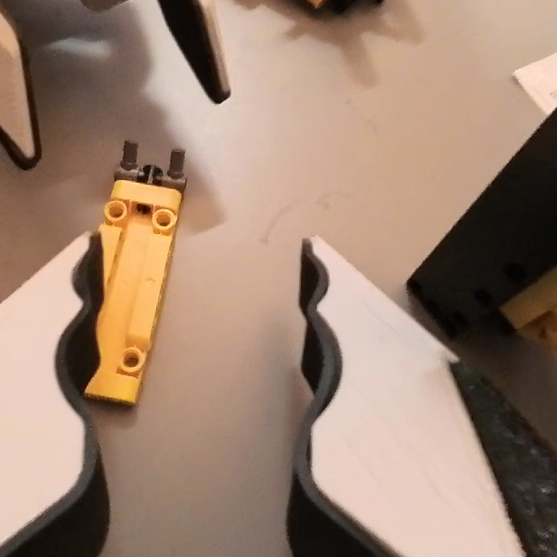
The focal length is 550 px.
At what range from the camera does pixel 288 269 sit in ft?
0.616

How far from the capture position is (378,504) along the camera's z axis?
7.1cm

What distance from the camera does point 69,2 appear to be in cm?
21.8

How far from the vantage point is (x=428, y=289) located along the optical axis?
7.22 inches

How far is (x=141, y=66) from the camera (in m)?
0.211

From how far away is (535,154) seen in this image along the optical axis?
127 mm

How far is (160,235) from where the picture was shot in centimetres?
17.7
